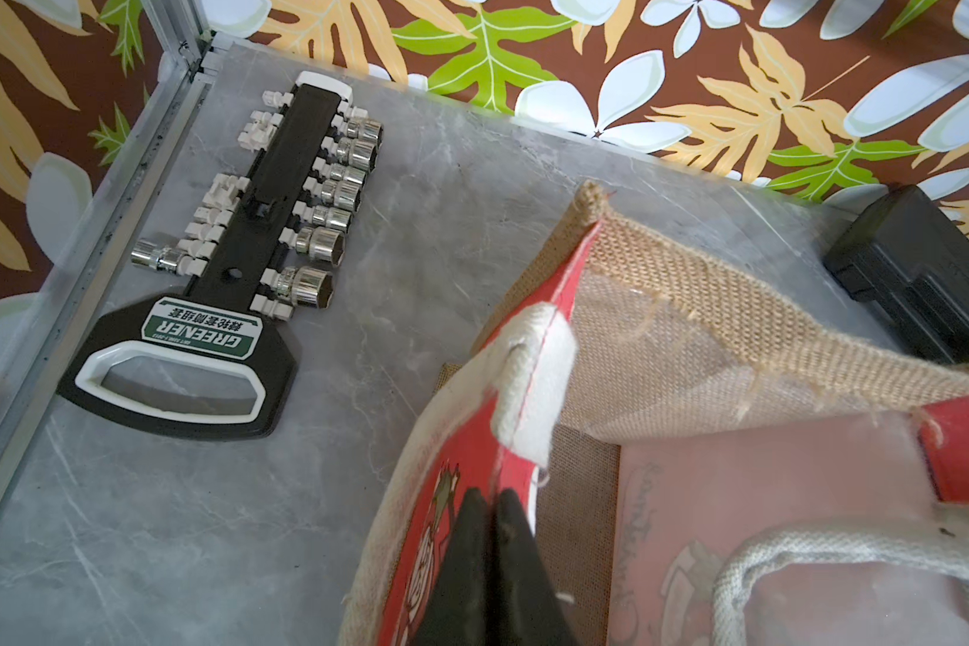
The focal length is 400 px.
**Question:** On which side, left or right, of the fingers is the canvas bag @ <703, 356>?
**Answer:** I'd say right.

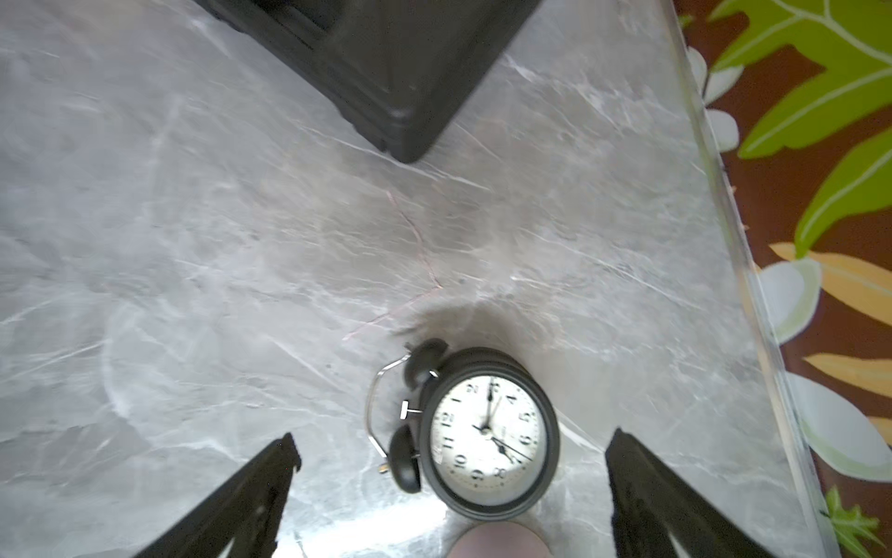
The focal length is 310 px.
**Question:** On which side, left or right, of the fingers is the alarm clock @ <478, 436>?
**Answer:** I'd say right.

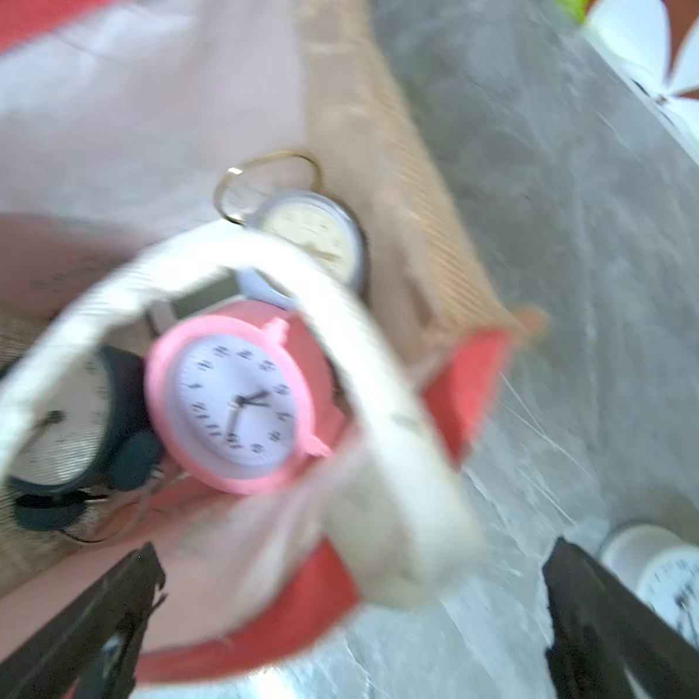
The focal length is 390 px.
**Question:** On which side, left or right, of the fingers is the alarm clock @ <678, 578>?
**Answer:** I'd say right.

